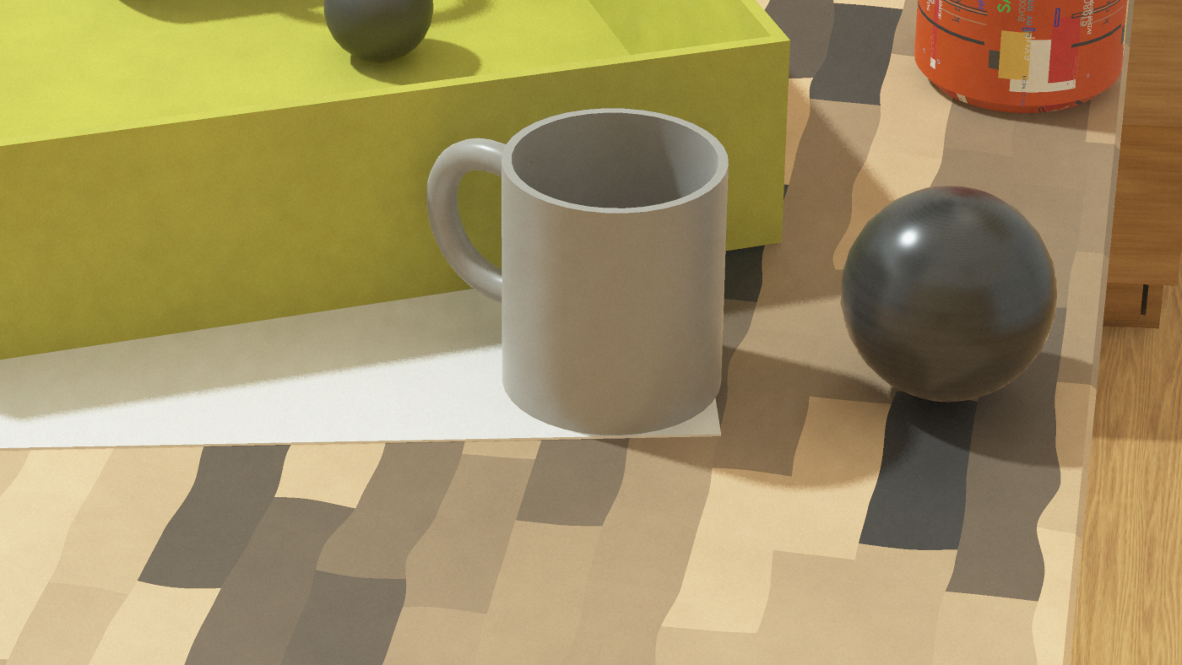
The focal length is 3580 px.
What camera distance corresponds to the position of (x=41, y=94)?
1286 mm

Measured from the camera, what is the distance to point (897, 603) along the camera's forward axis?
40.15 inches

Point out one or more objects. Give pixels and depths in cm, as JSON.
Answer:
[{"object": "mug", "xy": [600, 274], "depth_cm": 106.7}]

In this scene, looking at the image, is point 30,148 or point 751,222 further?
point 751,222

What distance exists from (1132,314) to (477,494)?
162.9 centimetres

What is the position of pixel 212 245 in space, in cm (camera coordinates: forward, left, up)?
(113.4, 12.0, 2.7)

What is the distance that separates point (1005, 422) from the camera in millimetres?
1106

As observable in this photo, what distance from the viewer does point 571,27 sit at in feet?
4.392

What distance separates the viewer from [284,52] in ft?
4.323

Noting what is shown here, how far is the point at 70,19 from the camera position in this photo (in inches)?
52.76

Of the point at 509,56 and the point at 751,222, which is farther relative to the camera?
the point at 509,56

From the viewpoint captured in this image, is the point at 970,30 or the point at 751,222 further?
the point at 970,30

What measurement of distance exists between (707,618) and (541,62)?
35.4 cm

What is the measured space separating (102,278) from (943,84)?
33.4 cm

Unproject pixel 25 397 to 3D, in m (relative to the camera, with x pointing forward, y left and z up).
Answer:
(1.111, 0.175, -0.020)

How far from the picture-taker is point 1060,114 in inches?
50.74

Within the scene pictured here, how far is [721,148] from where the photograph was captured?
1.093m

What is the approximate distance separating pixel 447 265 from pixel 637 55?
0.092 metres
